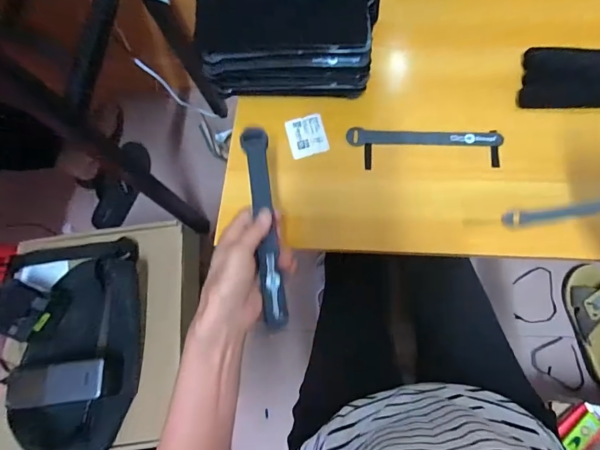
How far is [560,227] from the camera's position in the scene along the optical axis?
418 millimetres

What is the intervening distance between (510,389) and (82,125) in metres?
1.17

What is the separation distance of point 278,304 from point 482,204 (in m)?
0.27

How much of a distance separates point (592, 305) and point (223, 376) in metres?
0.83

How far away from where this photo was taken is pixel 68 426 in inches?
21.64

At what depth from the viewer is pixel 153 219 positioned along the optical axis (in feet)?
3.73

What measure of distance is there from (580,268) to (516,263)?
13.6cm

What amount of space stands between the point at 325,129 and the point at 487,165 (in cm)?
21.6

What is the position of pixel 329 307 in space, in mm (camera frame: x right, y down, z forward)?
(48, 123, 565)

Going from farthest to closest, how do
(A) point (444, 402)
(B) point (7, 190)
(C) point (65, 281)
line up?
(B) point (7, 190) → (C) point (65, 281) → (A) point (444, 402)

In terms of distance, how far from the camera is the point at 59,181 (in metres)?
1.09

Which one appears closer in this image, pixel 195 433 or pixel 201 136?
pixel 195 433

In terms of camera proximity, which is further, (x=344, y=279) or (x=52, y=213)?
(x=52, y=213)

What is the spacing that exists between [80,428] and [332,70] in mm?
574

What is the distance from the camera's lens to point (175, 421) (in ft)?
1.05

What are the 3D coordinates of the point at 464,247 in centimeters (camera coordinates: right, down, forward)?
(20.4, 2.8, 44.5)

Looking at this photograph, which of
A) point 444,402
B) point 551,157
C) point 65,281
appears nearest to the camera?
point 444,402

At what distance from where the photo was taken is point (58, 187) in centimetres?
108.8

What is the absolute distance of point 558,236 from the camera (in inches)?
16.37

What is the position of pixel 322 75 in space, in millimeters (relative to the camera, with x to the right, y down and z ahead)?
(32, -190, 482)

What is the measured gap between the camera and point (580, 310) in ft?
2.61

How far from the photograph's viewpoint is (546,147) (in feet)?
1.44
